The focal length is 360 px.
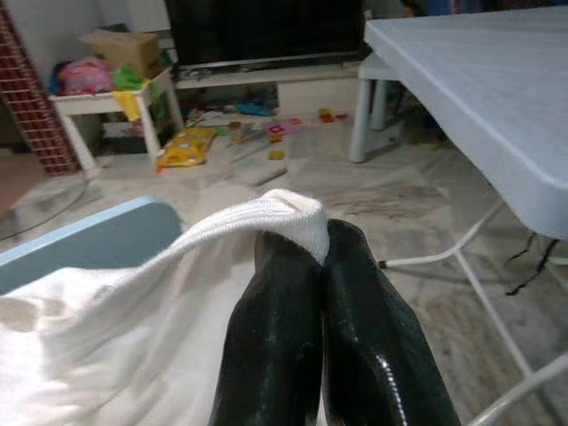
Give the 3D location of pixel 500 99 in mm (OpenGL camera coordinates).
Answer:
(242, 129, -402)

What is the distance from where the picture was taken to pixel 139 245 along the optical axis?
0.411m

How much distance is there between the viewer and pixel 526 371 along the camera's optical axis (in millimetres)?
745

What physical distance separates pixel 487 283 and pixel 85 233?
3.529ft

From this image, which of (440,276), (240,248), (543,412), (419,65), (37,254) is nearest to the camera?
(240,248)

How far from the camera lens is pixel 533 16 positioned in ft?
2.786

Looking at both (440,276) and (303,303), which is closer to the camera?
(303,303)

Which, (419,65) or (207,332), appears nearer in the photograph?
(207,332)

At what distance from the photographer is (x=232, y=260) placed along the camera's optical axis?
0.099 m

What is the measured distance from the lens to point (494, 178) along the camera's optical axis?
0.337 m

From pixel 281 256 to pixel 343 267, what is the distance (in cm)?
1.2

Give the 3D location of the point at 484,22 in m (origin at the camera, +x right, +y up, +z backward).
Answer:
(0.459, 0.444, -0.825)

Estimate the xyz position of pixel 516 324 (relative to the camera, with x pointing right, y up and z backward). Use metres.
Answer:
(0.606, -0.294, -0.941)

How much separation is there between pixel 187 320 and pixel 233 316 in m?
0.048

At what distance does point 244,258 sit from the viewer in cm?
9.7

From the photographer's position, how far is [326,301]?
0.066 m

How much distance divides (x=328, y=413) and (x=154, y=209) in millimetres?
387

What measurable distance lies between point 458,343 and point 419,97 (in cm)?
66.2

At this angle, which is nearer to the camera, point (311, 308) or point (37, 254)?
point (311, 308)

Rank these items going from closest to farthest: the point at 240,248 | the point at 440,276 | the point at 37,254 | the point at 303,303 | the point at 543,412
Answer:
the point at 303,303 < the point at 240,248 < the point at 37,254 < the point at 543,412 < the point at 440,276

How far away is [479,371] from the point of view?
2.769 feet

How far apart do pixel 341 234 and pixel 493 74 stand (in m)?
0.518

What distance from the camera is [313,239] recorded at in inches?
2.91
